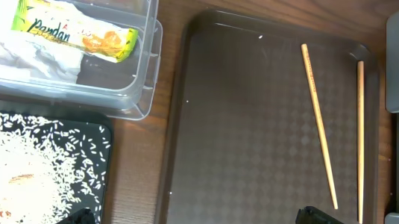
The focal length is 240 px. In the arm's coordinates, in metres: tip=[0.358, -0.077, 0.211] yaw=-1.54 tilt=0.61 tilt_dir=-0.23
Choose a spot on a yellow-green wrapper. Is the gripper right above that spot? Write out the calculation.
Yellow-green wrapper: at (74, 30)
Spot straight below the gripper: (163, 184)
Offset right in the image ≈ -0.114 m
Offset up in the image ≈ 0.185 m
Image right, in the arm's axes = (cos(yaw), sin(yaw)) = (cos(-1.54), sin(-1.54)) = (0.031, -1.000)
Image up, in the arm's axes = (-sin(yaw), cos(yaw)) = (1.000, 0.031)
Move = offset right × image right + offset up × image up = -0.114 × (0.031, -1.000) + 0.185 × (1.000, 0.031) = (0.181, 0.120) m
Goal = tip + move = (0.358, -0.077) + (0.181, 0.120) = (0.539, 0.043) m
Distance to move = √(0.181² + 0.120²) = 0.217 m
Lined up (within 0.02 m)? 0.217 ≥ 0.02, so no
